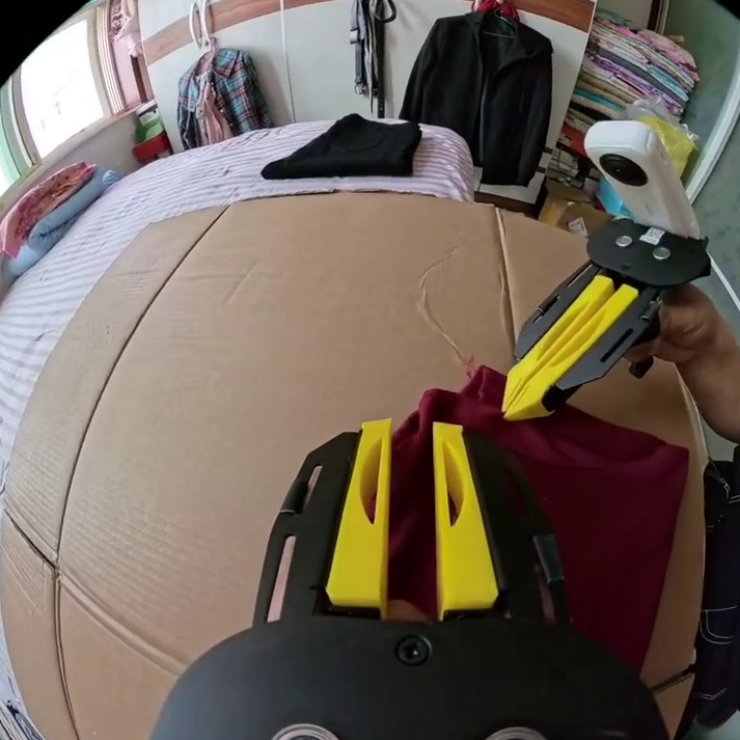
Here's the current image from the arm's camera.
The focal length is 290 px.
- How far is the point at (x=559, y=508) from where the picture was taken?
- 8.1 in
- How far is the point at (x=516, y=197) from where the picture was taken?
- 76.3 in
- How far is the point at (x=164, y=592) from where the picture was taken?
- 8.5 in
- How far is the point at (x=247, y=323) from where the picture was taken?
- 16.1 in
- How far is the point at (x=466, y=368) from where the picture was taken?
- 13.1 in
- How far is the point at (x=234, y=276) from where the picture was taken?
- 18.7 in
